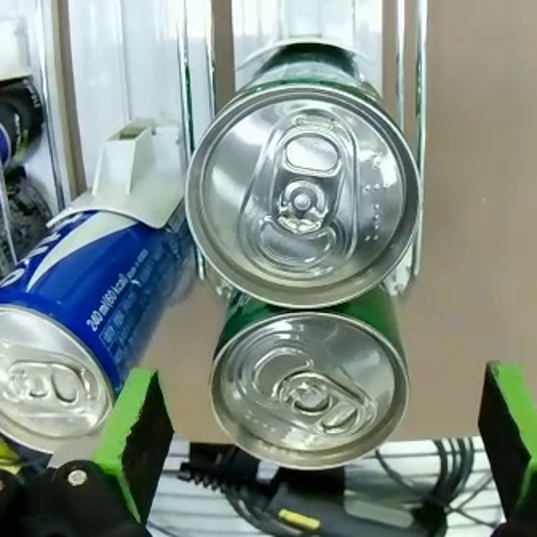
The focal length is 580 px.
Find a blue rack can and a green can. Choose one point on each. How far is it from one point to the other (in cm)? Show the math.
Blue rack can: at (51, 344), depth ≈ 13.6 cm
Green can: at (307, 384), depth ≈ 13.9 cm
Difference across the image ≈ 6.7 cm
Depth difference = 13.9 − 13.6 = 0.3 cm
Total distance = √(difference across the image² + depth difference²) = √(6.7² + 0.3²) = 6.7 cm
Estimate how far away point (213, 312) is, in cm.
29.5
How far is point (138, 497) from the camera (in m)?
0.10
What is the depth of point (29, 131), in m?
0.23
